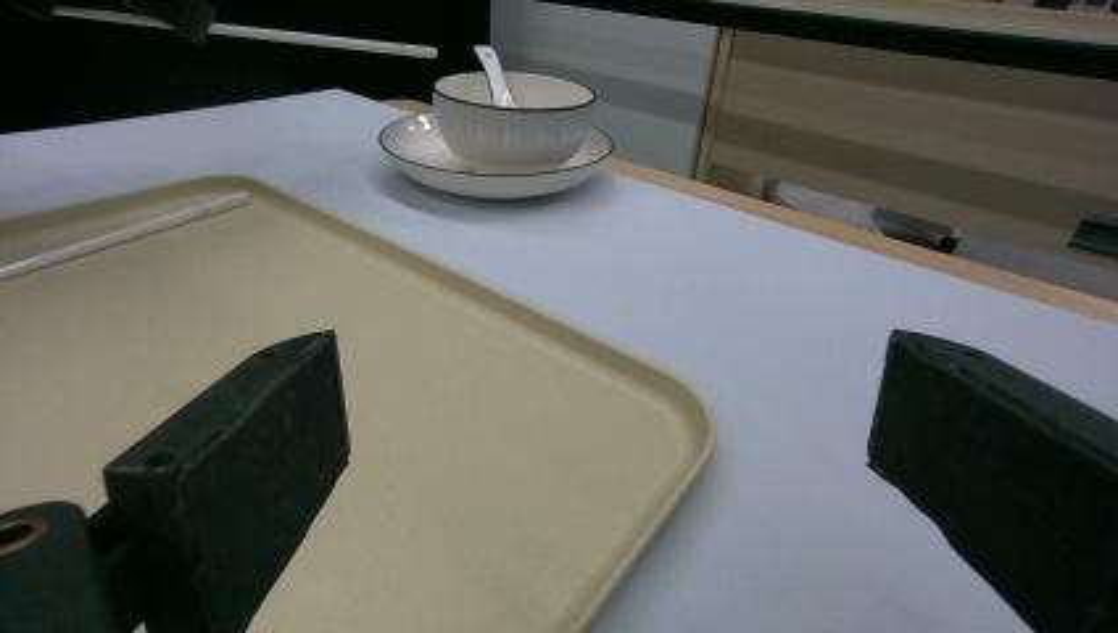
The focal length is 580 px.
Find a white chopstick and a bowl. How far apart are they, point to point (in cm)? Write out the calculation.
White chopstick: at (228, 204), depth ≈ 36.7 cm
Bowl: at (526, 138), depth ≈ 37.4 cm
Difference in the image plane ≈ 19.7 cm
Depth difference = 37.4 − 36.7 = 0.7 cm
Total distance = √(difference in the image plane² + depth difference²) = √(19.7² + 0.7²) = 19.7 cm
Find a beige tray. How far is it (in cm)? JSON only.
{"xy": [533, 441], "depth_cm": 21.6}
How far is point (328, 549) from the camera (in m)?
0.173
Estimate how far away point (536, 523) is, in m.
0.186
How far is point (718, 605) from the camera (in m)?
0.167
